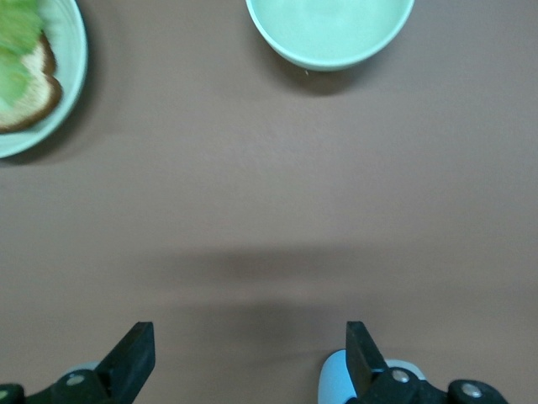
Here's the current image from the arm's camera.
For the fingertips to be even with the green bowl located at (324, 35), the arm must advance 0.15 m.
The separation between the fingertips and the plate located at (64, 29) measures 0.33 m.
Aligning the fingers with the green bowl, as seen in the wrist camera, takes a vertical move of 0.21 m up.
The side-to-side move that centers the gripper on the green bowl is 0.06 m to the right.
